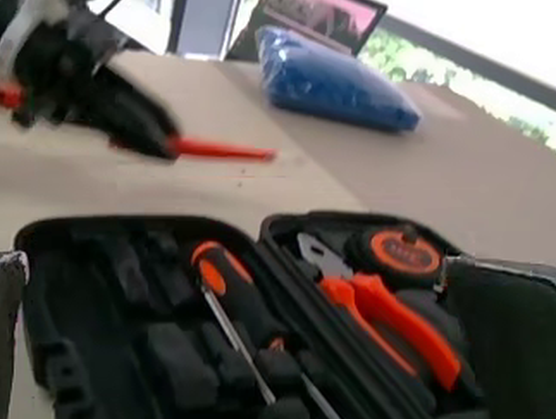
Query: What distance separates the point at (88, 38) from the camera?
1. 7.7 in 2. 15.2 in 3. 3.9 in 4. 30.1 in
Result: 2
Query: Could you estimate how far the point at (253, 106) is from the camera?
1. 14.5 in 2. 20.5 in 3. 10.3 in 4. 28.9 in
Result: 4
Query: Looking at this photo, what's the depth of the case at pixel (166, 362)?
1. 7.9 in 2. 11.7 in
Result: 2
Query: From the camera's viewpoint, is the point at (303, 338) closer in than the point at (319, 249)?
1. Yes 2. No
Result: 1
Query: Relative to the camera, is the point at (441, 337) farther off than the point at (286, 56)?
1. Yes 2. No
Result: 2
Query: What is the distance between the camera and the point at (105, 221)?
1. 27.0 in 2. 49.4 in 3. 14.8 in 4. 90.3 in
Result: 3
